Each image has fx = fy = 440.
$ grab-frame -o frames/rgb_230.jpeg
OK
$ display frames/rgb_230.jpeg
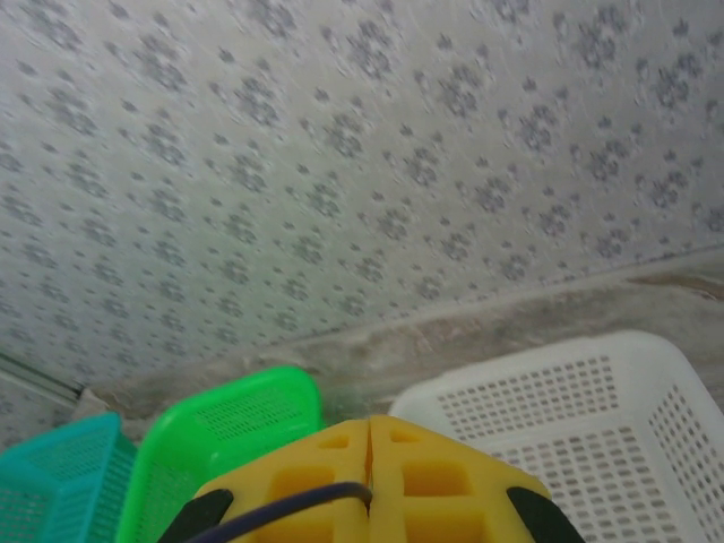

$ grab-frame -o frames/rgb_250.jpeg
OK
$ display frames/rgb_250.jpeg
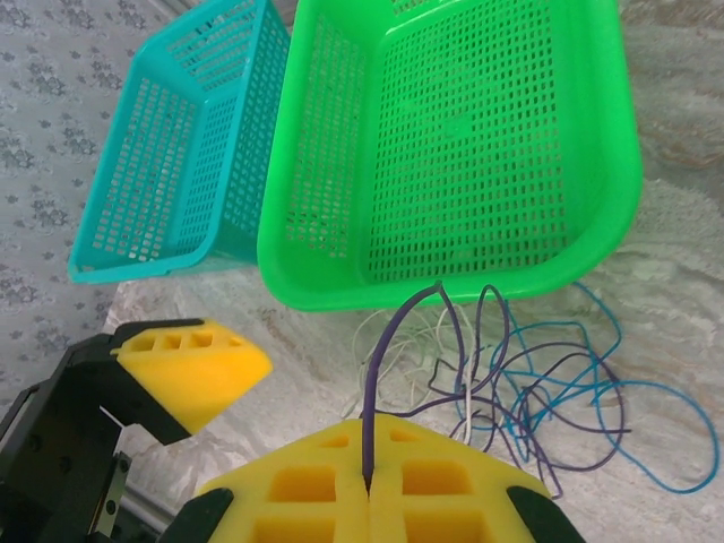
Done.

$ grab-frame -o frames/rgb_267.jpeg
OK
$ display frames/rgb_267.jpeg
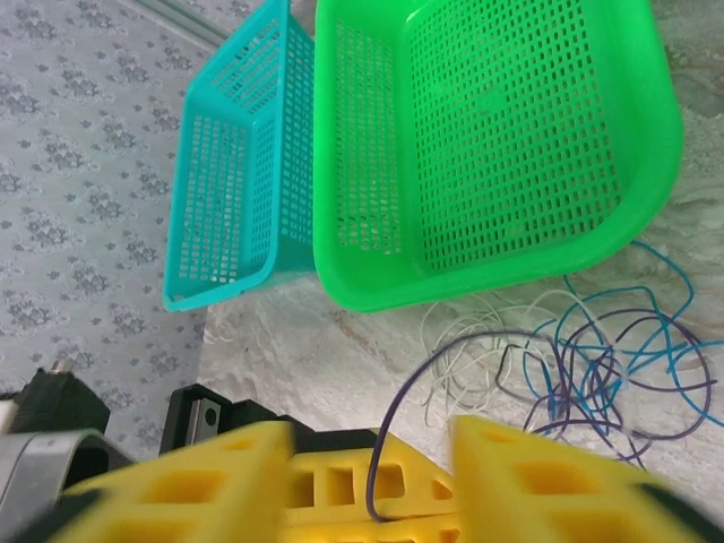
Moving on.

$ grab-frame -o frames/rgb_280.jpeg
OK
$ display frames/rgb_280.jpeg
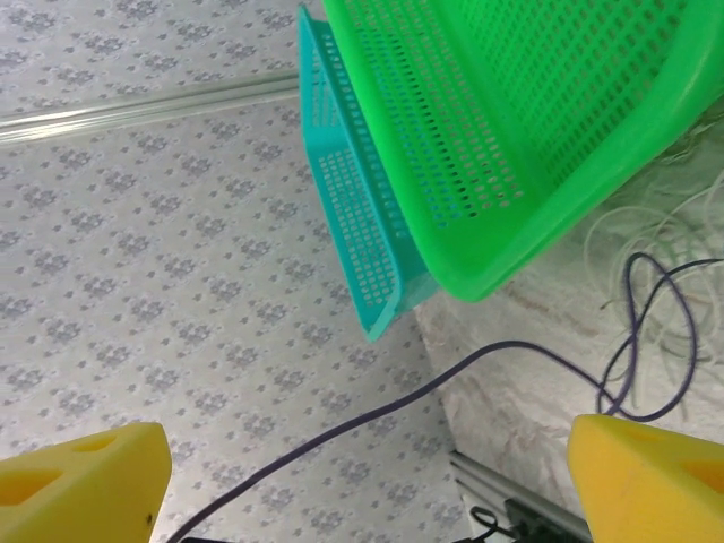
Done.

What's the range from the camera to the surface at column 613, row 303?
around 0.287 meters
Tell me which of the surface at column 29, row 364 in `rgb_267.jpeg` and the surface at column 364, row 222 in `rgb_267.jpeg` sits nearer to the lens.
the surface at column 364, row 222 in `rgb_267.jpeg`
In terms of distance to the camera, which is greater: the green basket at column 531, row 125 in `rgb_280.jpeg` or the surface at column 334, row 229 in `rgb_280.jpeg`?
the surface at column 334, row 229 in `rgb_280.jpeg`
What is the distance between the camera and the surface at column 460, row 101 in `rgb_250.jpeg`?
around 0.409 meters
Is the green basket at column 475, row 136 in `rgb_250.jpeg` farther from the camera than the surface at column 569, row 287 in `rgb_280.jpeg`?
yes
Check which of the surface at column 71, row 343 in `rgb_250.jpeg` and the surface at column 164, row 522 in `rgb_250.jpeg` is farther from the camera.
the surface at column 71, row 343 in `rgb_250.jpeg`
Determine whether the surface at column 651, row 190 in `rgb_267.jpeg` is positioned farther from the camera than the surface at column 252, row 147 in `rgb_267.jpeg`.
no
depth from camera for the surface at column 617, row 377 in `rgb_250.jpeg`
around 0.279 meters
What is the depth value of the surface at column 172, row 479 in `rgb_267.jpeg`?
around 0.071 meters
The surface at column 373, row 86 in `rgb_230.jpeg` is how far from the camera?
around 0.392 meters
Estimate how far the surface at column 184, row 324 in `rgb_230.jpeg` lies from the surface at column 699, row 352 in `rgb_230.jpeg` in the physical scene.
around 0.680 meters
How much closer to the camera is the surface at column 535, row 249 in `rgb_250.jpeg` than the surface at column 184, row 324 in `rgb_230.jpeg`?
0.374 meters
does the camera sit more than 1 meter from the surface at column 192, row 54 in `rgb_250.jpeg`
no
